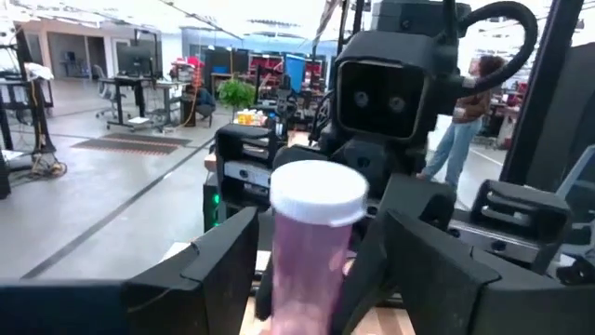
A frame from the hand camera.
Prompt: Work out how far the gripper fingertips are from the pink bottle. Report lengths in centimeters. Digits only.
Response: 2.3

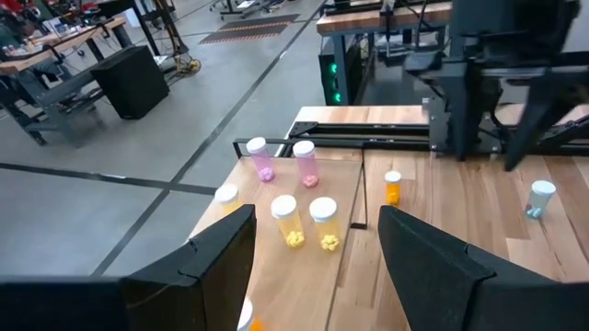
Prompt: Work out how far the gripper fingertips are from the pink bottle located at (256, 147). Report lengths in centimeters. Digits only.
Response: 29.8

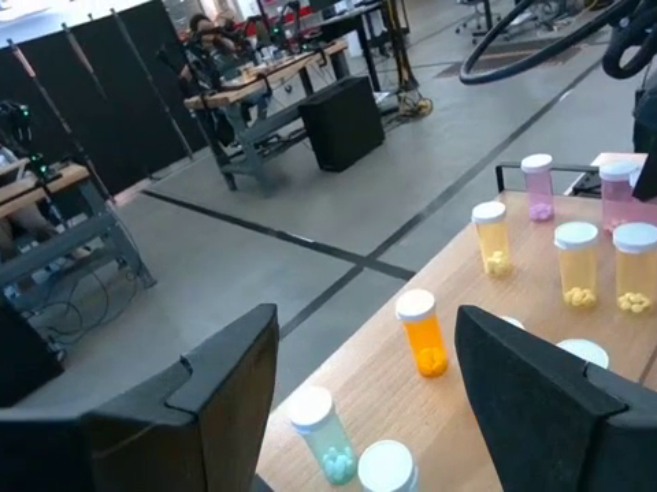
Prompt: Work out how far the gripper fingertips are from the white cap located at (638, 237). Report lengths in centimeters. Digits only.
Response: 24.7

